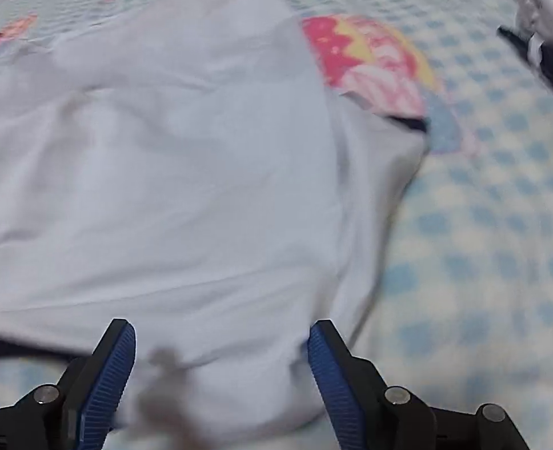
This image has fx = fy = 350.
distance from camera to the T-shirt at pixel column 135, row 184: 0.187 m
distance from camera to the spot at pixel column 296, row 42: 0.266 m
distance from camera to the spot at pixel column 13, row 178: 0.186 m
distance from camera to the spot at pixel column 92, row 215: 0.179 m
